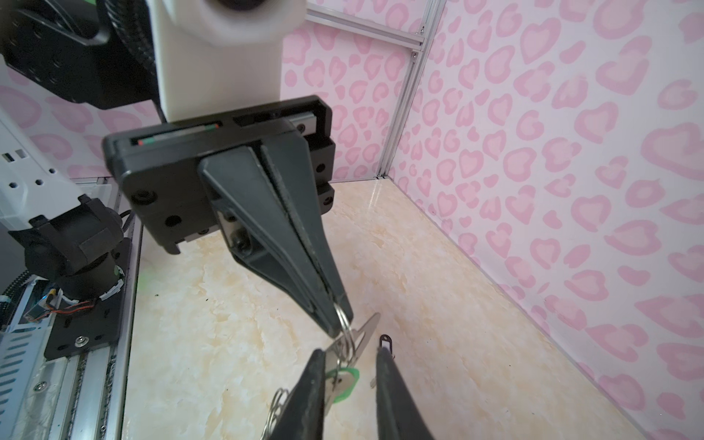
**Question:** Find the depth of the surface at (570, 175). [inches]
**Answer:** I'd say 19.2 in.

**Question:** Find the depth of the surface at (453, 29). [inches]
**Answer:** I'd say 26.0 in.

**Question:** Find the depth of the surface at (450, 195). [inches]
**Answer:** I'd say 28.6 in.

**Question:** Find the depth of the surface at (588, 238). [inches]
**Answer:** I'd say 18.7 in.

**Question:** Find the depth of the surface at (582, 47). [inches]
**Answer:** I'd say 17.9 in.

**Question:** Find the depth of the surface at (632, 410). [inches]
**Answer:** I'd say 17.7 in.

